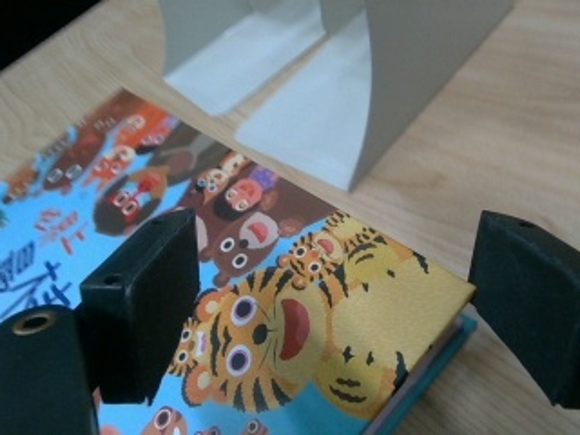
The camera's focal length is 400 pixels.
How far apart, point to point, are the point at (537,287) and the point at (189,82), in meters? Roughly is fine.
My estimate is 0.25 meters.

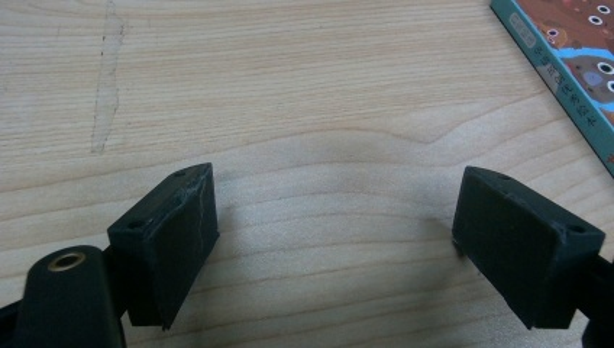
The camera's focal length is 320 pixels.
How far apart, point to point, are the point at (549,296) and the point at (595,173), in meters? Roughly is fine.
My estimate is 0.08 meters.

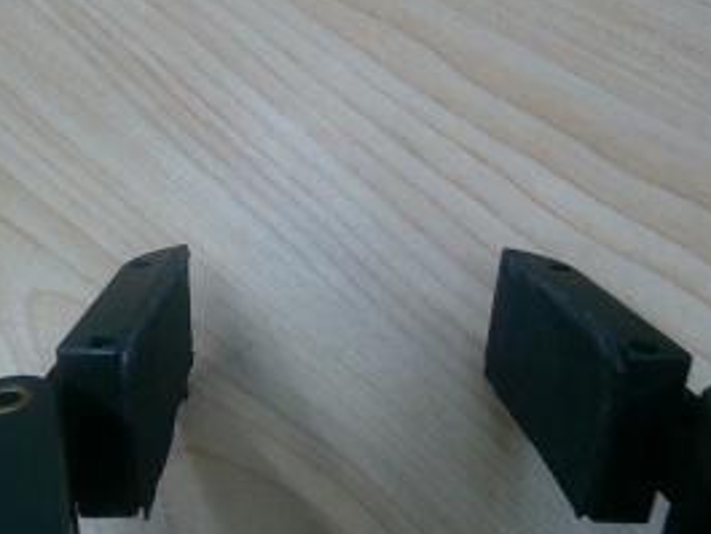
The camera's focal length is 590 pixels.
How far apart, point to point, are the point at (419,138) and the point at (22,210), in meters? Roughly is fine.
My estimate is 0.09 meters.

